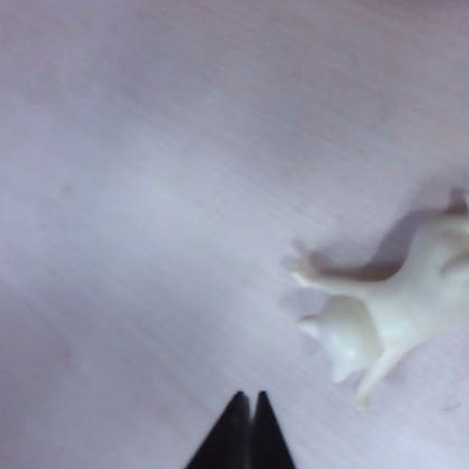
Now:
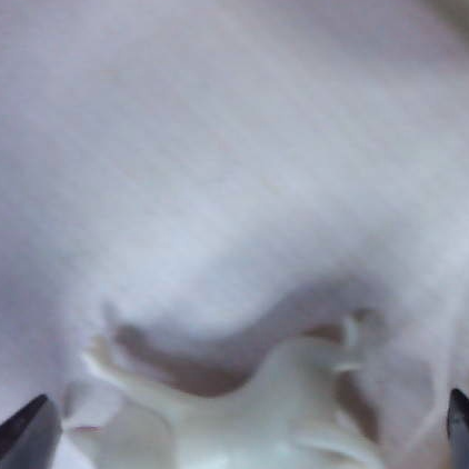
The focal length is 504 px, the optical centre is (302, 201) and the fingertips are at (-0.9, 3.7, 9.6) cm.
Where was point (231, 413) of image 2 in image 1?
[399, 279]
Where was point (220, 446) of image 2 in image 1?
[398, 303]
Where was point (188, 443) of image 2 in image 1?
[375, 307]
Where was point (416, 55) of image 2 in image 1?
out of view
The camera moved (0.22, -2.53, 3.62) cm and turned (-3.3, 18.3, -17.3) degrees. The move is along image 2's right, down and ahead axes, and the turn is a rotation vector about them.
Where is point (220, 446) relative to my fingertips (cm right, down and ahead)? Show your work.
Match in image 1: (398, 303)
Lens distortion: small
With the camera's turn undone = (398, 303) rotated by (3.3, -18.3, 17.3) degrees = (208, 273)
Parallax in y = 273 − 446 = -173 px
Pixels from centre = 273 − 201 = 72 px
Depth = (focal length × move down − pixels from centre × move ahead) / parallax = (504 × (-2.53) − 72 × 3.62) / (-173) = (-1275.12 − 260.64) / (-173) = -1535.76 / (-173) = 8.9 cm
Right of the camera = (x − centre x) × depth / focal length = (220 − 302) × 8.9 / 504 = -1.4 cm
Down from the camera = (y − centre y) × depth / focal length = (446 − 201) × 8.9 / 504 = 4.3 cm
From the fingertips = (right, down, depth) − fingertips = (-1.4, 4.3, 8.9) − (-0.9, 3.7, 9.6) = (-0.5, 0.6, -0.7) cm
Would the fingertips close on that exact spot? yes
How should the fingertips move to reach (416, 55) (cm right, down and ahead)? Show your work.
Match in image 1: out of view, so can't triangulate
Estimated depth ≈ 9.3 cm
Right of the camera = (x − centre x) × depth / focal length = (416 − 302) × 9.3 / 504 = 2.1 cm
Down from the camera = (y − centre y) × depth / focal length = (55 − 201) × 9.3 / 504 = -2.7 cm
From the fingertips = (right, down, depth) − fingertips = (2.1, -2.7, 9.3) − (-0.9, 3.7, 9.6) = (3.0, -6.4, -0.3) cm
Would the fingertips close on that exact spot? no
